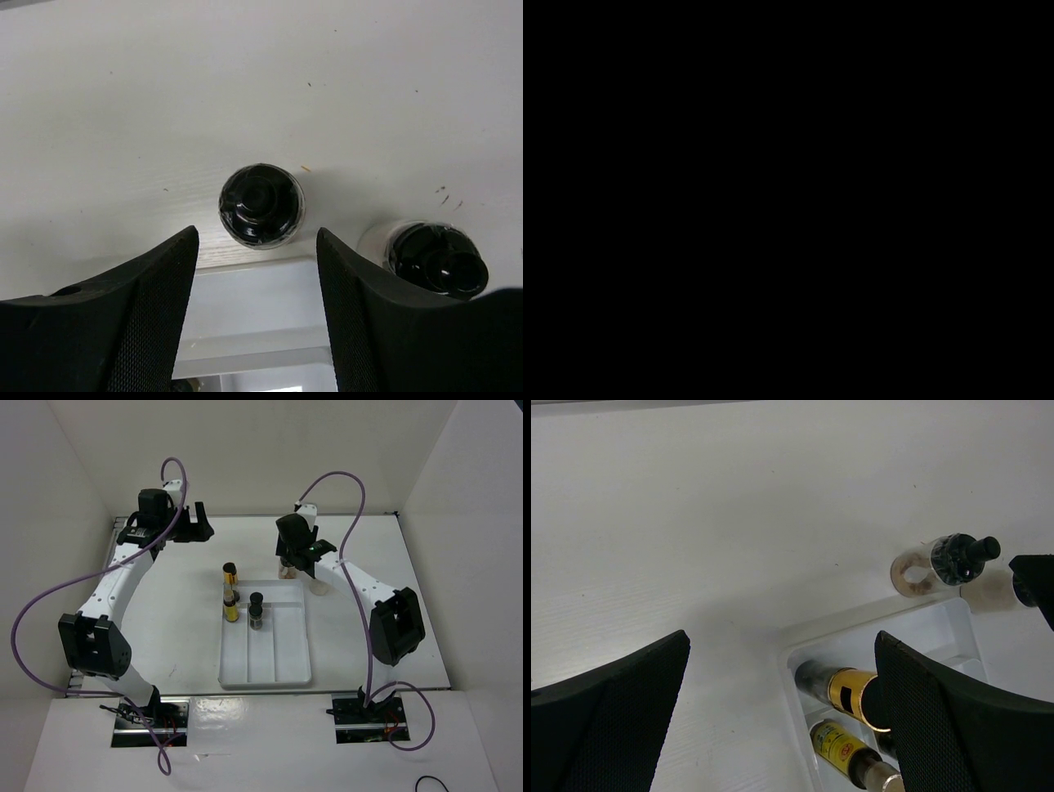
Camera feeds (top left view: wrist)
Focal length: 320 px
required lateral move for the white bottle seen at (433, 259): right
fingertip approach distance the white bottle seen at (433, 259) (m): 0.010
